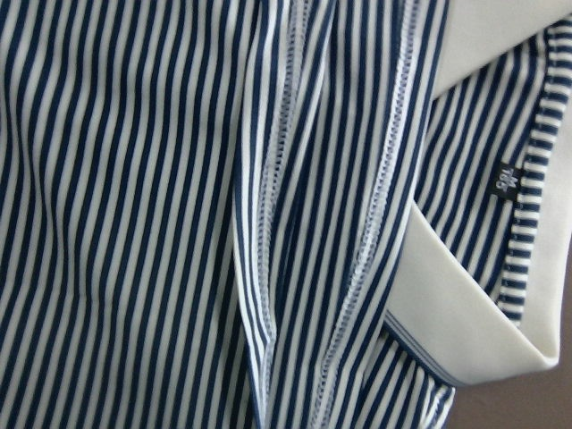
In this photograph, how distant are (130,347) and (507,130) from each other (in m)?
0.179

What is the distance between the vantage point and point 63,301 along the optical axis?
0.164 metres

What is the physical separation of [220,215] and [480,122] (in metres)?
0.116

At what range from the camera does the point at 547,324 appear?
171 millimetres

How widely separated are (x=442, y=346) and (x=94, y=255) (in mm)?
144

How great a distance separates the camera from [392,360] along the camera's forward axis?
0.573ft

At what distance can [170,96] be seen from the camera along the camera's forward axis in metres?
0.160

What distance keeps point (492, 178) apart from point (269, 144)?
0.095m

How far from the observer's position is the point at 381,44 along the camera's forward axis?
161 millimetres

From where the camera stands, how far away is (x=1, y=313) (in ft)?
0.534

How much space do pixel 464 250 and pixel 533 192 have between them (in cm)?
3.7

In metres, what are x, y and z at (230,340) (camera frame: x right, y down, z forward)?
(-0.023, 0.052, 0.168)

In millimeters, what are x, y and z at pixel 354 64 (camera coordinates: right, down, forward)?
(26, -58, 163)

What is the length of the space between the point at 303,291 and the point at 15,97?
134 mm

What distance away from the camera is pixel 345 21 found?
0.533 feet

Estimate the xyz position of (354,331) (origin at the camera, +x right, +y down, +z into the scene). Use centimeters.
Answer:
(2.8, 4.9, 17.0)

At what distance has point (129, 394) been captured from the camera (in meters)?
0.167

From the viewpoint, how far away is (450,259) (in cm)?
16.9
